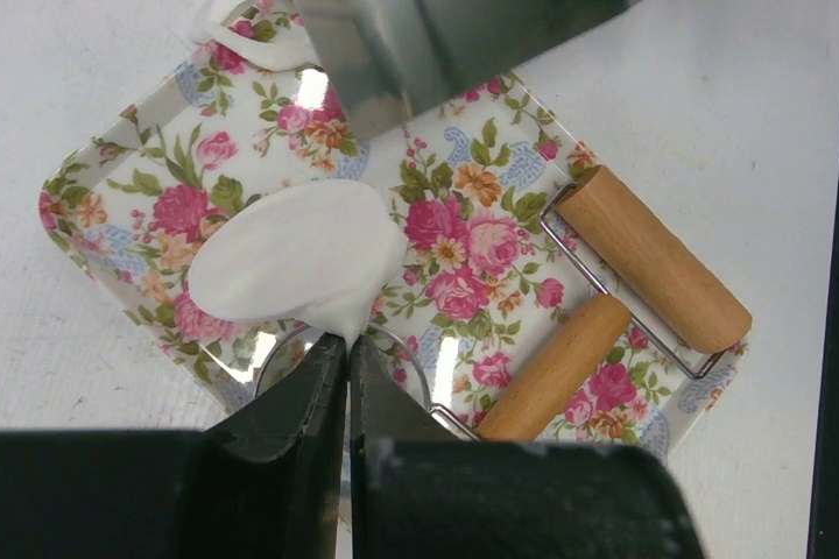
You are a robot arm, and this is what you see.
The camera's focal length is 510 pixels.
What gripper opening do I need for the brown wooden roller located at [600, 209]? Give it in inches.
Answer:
1.2in.
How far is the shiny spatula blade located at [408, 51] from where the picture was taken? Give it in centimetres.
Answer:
20.8cm.
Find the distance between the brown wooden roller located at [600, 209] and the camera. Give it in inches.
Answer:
9.3in.
